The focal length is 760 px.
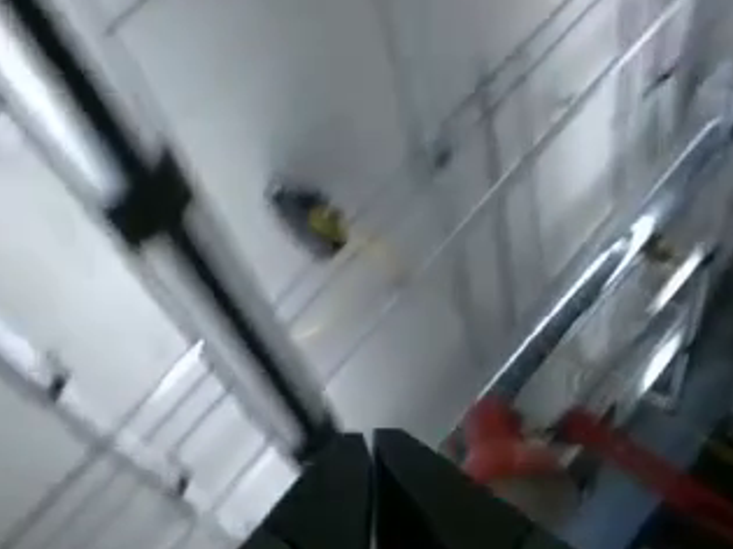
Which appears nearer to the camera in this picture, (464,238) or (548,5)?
(548,5)

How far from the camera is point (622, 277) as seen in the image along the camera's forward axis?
11.111 ft

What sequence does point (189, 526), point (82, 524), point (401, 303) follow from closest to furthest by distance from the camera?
1. point (82, 524)
2. point (189, 526)
3. point (401, 303)

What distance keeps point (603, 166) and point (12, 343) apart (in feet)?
7.08

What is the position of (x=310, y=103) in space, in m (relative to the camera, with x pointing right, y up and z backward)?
(-0.142, 0.414, -1.862)

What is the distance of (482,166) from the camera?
241.8cm

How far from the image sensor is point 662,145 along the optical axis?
3.09m

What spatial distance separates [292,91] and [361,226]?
1.631 feet

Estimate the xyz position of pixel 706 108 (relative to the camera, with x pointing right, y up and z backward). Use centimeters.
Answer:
(133.8, 65.4, -317.9)

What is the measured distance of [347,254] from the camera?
2.19 metres

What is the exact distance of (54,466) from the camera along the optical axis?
5.893 ft

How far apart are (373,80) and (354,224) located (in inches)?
15.72

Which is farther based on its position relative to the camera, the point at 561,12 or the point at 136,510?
the point at 561,12

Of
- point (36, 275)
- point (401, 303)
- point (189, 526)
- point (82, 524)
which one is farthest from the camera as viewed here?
point (401, 303)

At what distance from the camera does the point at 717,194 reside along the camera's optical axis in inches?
140.33

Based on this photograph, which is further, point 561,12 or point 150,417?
point 561,12

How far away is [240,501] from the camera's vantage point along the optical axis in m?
2.29

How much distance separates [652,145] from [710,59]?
365 millimetres

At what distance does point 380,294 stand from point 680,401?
242.7cm

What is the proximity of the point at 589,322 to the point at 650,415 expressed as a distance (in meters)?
1.07

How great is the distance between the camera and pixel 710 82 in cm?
310.4

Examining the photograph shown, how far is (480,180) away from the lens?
7.998ft

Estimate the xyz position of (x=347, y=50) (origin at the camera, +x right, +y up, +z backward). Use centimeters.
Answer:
(-5.2, 54.3, -187.2)
